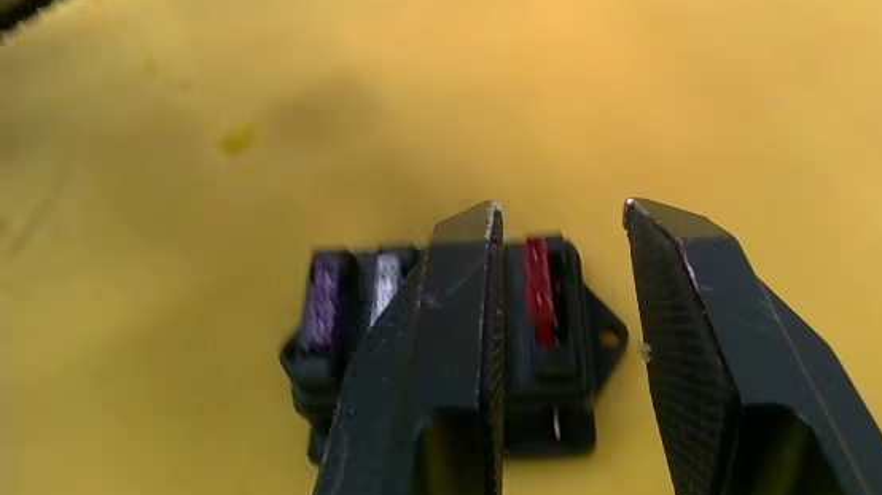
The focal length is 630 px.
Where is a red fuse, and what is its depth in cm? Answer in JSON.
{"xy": [535, 249], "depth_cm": 13.4}
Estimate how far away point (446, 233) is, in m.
0.081
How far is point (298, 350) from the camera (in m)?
0.130
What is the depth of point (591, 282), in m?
0.157
